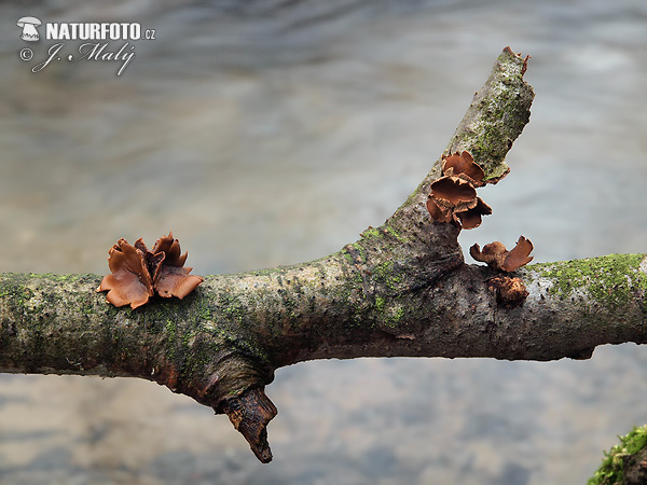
What gripper opening do I need for the knot on branch at (252, 419)? Report lengths in metres. Round it.
Answer:
Approximately 0.01 m
